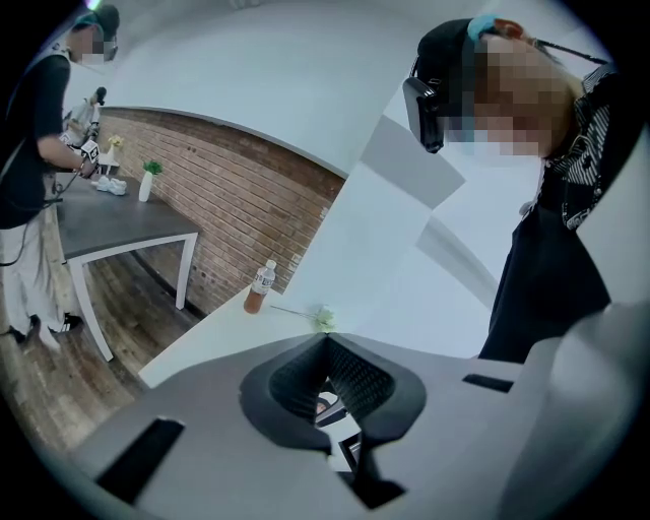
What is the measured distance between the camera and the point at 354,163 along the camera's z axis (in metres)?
0.58

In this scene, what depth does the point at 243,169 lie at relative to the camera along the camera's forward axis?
693 mm

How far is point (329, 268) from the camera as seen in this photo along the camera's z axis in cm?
63.5

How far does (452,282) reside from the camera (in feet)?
2.29

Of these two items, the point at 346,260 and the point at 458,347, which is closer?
the point at 346,260

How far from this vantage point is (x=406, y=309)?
0.73 meters

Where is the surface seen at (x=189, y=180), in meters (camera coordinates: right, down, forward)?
(-0.834, -0.503, 0.701)

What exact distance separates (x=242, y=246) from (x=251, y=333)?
52.8 cm

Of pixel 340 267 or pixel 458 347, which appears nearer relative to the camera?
pixel 340 267

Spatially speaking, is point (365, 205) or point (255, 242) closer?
point (365, 205)

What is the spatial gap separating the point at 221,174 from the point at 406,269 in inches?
43.21

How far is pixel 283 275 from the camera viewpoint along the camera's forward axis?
2.746 feet

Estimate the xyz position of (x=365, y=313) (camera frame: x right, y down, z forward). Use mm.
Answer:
(186, 241, 688)

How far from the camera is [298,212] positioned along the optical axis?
0.75 m

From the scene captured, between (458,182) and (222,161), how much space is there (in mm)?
1131

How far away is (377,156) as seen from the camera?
19.59 inches

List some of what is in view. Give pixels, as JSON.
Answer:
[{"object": "grey table", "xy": [111, 223]}]

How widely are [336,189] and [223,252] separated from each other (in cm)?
72.7
